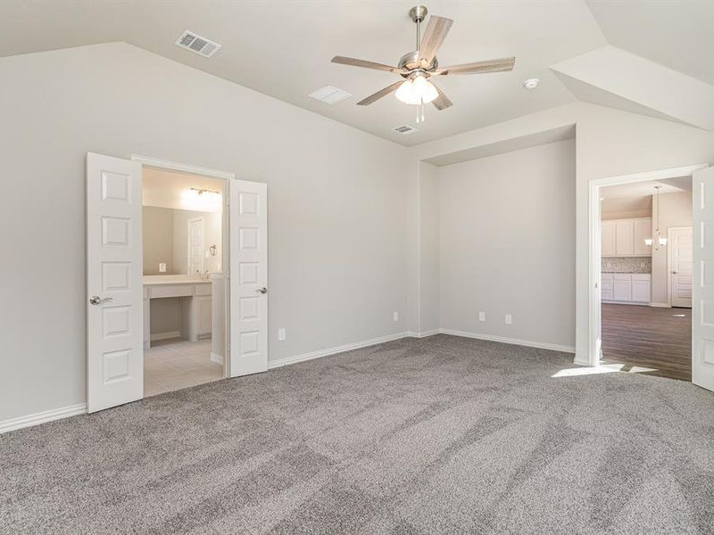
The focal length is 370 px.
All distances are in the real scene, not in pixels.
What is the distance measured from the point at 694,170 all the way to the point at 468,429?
352 centimetres

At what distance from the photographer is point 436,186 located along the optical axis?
655cm

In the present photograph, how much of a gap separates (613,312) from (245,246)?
9118mm

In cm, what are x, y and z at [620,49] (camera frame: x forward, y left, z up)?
(346, -240, 199)

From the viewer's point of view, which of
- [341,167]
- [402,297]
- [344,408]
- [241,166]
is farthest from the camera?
[402,297]

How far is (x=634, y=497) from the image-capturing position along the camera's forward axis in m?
1.95

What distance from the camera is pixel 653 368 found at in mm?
4340

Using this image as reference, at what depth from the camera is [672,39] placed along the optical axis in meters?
3.01

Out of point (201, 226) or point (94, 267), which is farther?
point (201, 226)

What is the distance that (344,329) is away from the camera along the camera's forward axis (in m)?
5.22

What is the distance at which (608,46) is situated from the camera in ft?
11.4

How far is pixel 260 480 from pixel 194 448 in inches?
25.2

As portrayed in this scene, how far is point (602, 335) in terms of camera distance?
6.31 m

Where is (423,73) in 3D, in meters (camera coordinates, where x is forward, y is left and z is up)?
(2.83, -0.50, 1.47)

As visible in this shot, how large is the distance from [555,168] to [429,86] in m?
3.31

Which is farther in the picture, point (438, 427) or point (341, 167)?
point (341, 167)

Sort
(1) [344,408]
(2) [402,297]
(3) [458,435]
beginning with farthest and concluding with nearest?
(2) [402,297] > (1) [344,408] > (3) [458,435]

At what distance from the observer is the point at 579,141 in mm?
4555

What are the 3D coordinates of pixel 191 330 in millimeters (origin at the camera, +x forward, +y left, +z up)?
(6053, 2734, -1036)

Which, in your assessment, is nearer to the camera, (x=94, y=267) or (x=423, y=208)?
(x=94, y=267)

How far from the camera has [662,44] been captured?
10.2 ft

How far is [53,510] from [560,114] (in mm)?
5826

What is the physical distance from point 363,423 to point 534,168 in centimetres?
455
